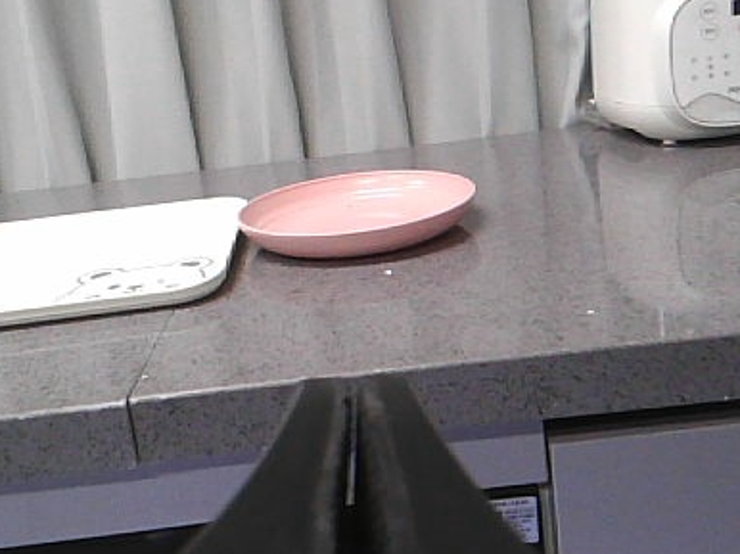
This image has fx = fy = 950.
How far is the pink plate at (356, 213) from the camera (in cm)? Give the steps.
Actual span ≈ 19.4 cm
Opposite edges: (240, 226), (471, 202)
Span in pixels = √((471 − 240)² + (226 − 202)²) = 232 px
Depth = focal length × actual span ÷ span in pixels = 950 × 19.4 ÷ 232 = 79.4 cm
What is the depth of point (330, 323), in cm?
60.1
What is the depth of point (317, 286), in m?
0.67
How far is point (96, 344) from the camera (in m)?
0.61
